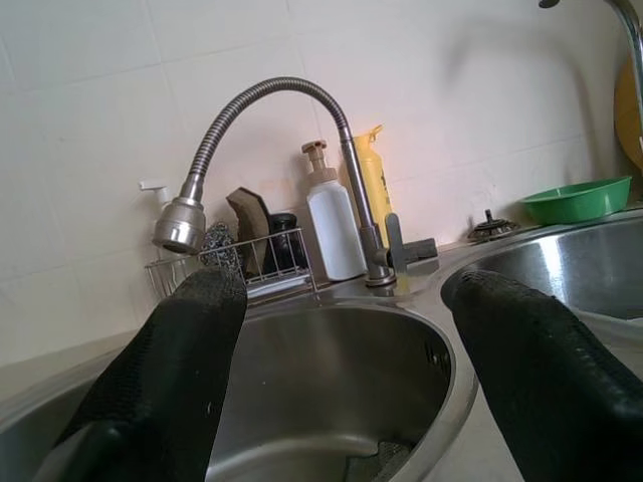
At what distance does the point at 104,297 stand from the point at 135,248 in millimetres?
81

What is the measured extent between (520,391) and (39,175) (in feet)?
2.138

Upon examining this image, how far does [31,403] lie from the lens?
0.380 meters

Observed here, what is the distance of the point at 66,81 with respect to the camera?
0.553 m

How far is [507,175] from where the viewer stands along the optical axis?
651 millimetres

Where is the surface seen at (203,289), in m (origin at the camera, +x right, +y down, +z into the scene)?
(-0.025, 0.010, 0.084)

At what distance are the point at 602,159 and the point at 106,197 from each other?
778 millimetres

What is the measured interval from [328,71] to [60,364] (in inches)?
20.56

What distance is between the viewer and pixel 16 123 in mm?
546

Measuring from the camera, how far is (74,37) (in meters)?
0.554

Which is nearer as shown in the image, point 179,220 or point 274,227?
point 179,220

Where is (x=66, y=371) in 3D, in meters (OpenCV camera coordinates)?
(-0.287, 0.144, 0.447)

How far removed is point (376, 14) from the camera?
23.88 inches

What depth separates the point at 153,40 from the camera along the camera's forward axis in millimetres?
568

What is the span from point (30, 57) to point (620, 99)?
889 millimetres

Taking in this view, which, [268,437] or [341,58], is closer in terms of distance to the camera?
[268,437]

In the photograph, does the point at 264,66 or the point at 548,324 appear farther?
the point at 264,66

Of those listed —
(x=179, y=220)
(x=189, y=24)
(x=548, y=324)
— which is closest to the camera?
(x=548, y=324)

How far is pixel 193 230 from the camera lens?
0.343 m

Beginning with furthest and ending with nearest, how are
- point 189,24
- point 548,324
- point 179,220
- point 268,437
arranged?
point 189,24 > point 268,437 > point 179,220 > point 548,324

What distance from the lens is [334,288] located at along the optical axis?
0.532m

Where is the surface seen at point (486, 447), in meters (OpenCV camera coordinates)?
(0.064, 0.083, 0.163)

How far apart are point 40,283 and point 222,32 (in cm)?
43.3
